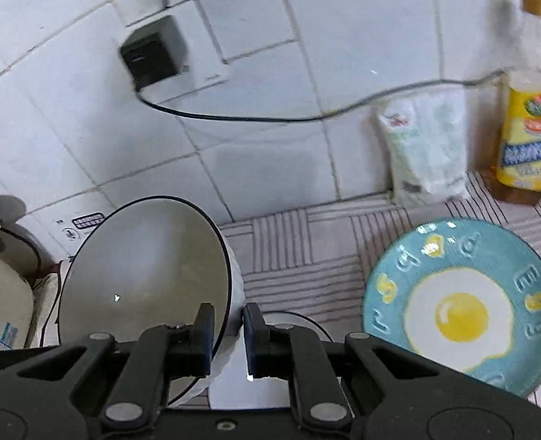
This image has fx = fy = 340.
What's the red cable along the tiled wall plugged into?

The cable is black, not red.

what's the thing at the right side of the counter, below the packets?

It's a round blue plate with a yellow and white pattern that looks like a fried egg.

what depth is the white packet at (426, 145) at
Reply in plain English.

Relative to the camera, the white packet at (426, 145) sits at a depth of 34.1 centimeters.

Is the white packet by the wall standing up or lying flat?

It's upright, leaning against the tiled wall.

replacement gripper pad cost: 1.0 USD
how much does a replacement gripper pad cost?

A replacement gripper pad costs 1.0 USD.

